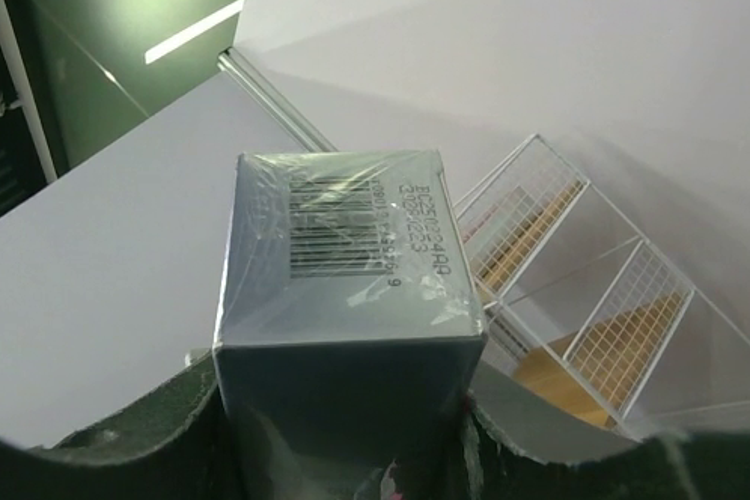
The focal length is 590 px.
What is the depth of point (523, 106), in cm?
68.7
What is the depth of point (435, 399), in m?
0.084
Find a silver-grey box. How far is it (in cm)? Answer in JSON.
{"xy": [348, 344], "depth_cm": 7.5}
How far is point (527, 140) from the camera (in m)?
0.660
